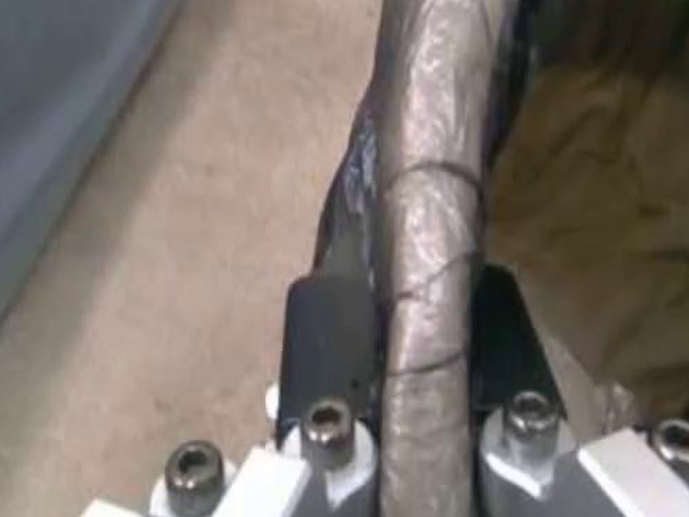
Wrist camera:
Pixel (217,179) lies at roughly 74 cm from the camera.
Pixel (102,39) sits 59 cm from the camera.
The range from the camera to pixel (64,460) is 56 cm.
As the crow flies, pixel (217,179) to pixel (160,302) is 14 cm.
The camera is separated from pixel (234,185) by 73 cm.
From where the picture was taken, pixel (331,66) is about 85 cm away.
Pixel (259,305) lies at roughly 65 cm from the camera.
